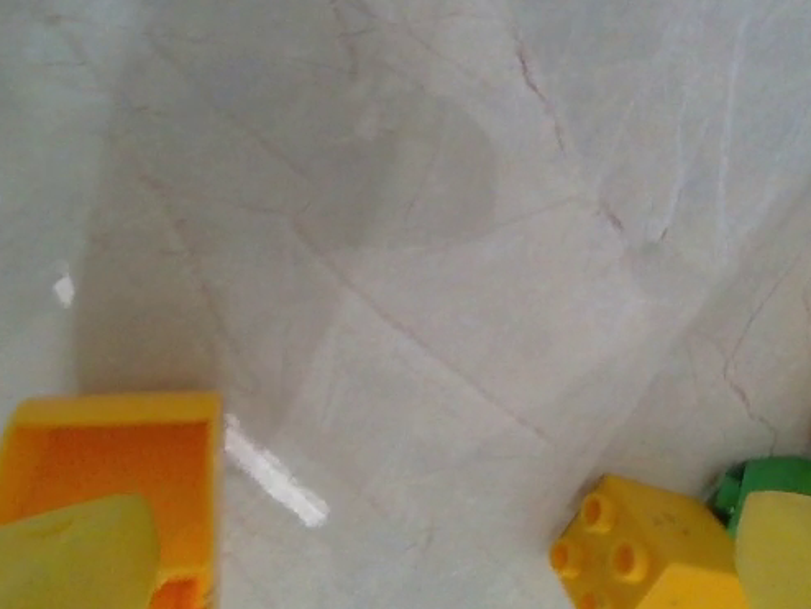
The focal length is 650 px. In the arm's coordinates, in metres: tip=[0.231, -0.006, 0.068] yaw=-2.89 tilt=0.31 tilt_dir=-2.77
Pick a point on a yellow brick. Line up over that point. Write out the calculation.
Yellow brick: pixel (647, 568)
Going straight down, the gripper lands at: (369, 355)
Error right in the image ≈ 0.058 m
Error up in the image ≈ -0.053 m
Image right, in the arm's axes = (cos(yaw), sin(yaw)) = (cos(-2.89), sin(-2.89)) = (-0.969, -0.249)
Image up, in the arm's axes = (-sin(yaw), cos(yaw)) = (0.249, -0.969)
Move = error right · image right + error up · image up = 0.058 · (-0.969, -0.249) + (-0.053) · (0.249, -0.969) = (-0.069, 0.037) m
Goal = tip + move = (0.231, -0.006) + (-0.069, 0.037) = (0.162, 0.031) m
Distance to move = √((-0.069)² + 0.037²) = 0.078 m
Lined up before moving (within 0.02 m)? 0.078 ≥ 0.02, so no
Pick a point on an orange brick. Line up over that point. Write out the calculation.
Orange brick: pixel (115, 463)
Going straight down, the gripper lands at: (369, 355)
Error right in the image ≈ -0.048 m
Error up in the image ≈ -0.003 m
Image right, in the arm's axes = (cos(yaw), sin(yaw)) = (cos(-2.89), sin(-2.89)) = (-0.969, -0.249)
Image up, in the arm's axes = (-sin(yaw), cos(yaw)) = (0.249, -0.969)
Move = error right · image right + error up · image up = -0.048 · (-0.969, -0.249) + (-0.003) · (0.249, -0.969) = (0.046, 0.015) m
Goal = tip + move = (0.231, -0.006) + (0.046, 0.015) = (0.277, 0.009) m
Distance to move = √(0.046² + 0.015²) = 0.048 m
Lined up before moving (within 0.02 m)? 0.048 ≥ 0.02, so no
